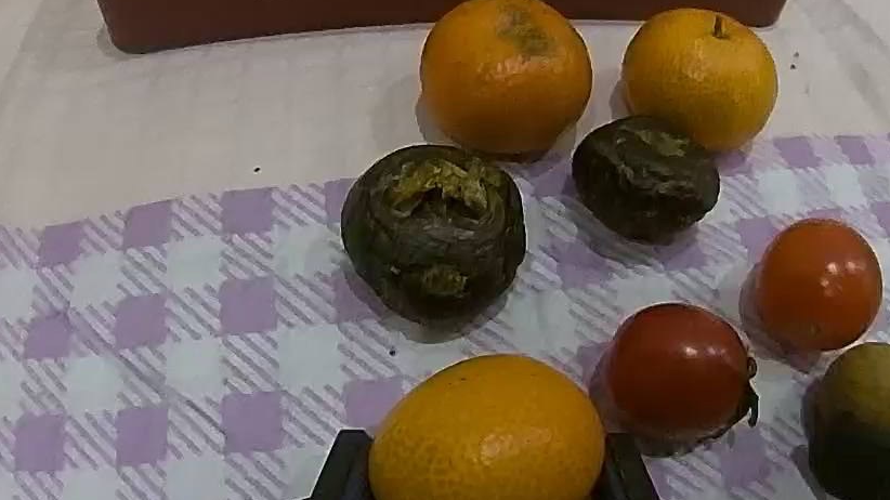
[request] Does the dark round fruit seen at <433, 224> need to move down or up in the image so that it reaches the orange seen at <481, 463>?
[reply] down
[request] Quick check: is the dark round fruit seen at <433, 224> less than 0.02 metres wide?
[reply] no
